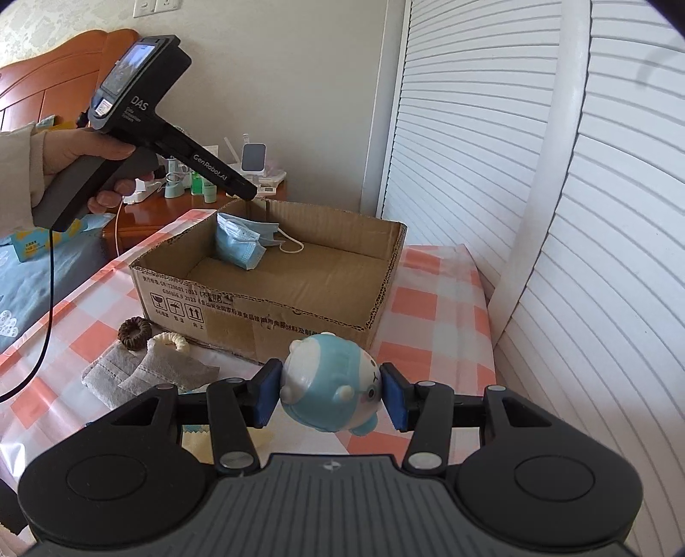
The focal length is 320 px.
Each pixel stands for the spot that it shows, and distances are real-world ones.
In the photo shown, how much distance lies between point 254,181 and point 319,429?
2.797 feet

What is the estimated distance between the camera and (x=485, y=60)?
1.346ft

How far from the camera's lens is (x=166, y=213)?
0.733m

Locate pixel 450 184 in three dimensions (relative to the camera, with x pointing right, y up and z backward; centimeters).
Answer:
(24.8, 22.9, -61.0)

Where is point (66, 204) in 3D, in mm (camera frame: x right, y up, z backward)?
(-198, 67, -170)

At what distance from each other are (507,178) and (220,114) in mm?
895

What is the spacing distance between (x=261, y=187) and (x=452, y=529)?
88.7 cm

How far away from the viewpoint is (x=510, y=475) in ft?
0.152

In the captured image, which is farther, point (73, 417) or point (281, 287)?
point (281, 287)

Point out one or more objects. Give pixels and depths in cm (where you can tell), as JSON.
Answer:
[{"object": "folded cloth", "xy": [146, 377], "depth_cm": 24.0}, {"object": "plush toy", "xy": [332, 386], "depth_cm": 11.4}, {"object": "worktop", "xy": [433, 300], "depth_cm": 40.9}, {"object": "cardboard box", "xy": [274, 296]}]

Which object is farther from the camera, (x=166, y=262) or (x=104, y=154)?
(x=166, y=262)

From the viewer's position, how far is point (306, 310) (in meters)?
0.352

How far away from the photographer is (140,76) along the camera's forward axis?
0.453 feet

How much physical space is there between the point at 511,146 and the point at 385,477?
51.0 cm

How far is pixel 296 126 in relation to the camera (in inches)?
37.46

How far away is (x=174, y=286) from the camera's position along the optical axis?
0.907 feet

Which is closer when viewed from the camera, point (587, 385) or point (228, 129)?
point (587, 385)

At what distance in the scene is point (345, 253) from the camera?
0.476 meters
